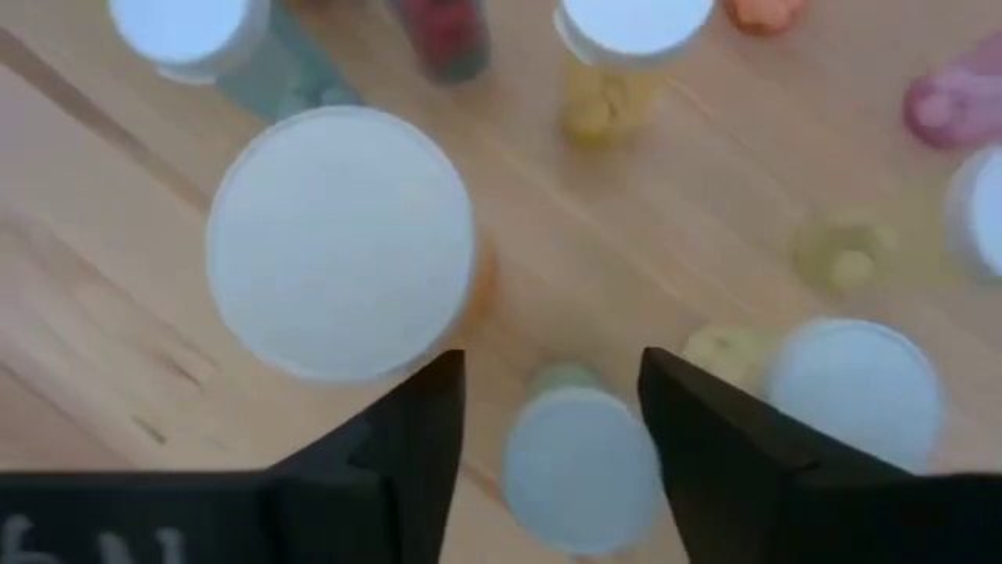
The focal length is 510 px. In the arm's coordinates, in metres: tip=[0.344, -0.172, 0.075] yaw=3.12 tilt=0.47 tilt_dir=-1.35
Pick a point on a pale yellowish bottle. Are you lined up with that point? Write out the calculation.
Pale yellowish bottle: pixel (924, 242)
Spot straight below the gripper: (557, 369)
Error right in the picture: about 0.098 m
Error up in the picture: about 0.032 m
Picture right, in the arm's axes = (cos(yaw), sin(yaw)) = (cos(3.12), sin(3.12)) = (-1.000, 0.022)
Picture up, in the arm's axes = (-sin(yaw), cos(yaw)) = (-0.022, -1.000)
Move = error right * picture right + error up * picture up = 0.098 * (-1.000, 0.022) + 0.032 * (-0.022, -1.000) = (-0.099, -0.030) m
New position = tip + move = (0.344, -0.172) + (-0.099, -0.030) = (0.245, -0.202) m
Distance to move = sqrt((-0.099)^2 + (-0.030)^2) = 0.103 m
Lined up (within 0.02 m)? 0.103 >= 0.02, so no
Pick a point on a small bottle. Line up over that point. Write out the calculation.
Small bottle: pixel (623, 36)
Spot straight below the gripper: (557, 369)
Error right in the picture: about 0.013 m
Error up in the picture: about 0.057 m
Picture right, in the arm's axes = (cos(yaw), sin(yaw)) = (cos(3.12), sin(3.12)) = (-1.000, 0.022)
Picture up, in the arm's axes = (-sin(yaw), cos(yaw)) = (-0.022, -1.000)
Move = error right * picture right + error up * picture up = 0.013 * (-1.000, 0.022) + 0.057 * (-0.022, -1.000) = (-0.014, -0.057) m
New position = tip + move = (0.344, -0.172) + (-0.014, -0.057) = (0.330, -0.229) m
Distance to move = sqrt((-0.014)^2 + (-0.057)^2) = 0.059 m
Already lined up (within 0.02 m)? 0.059 >= 0.02, so no
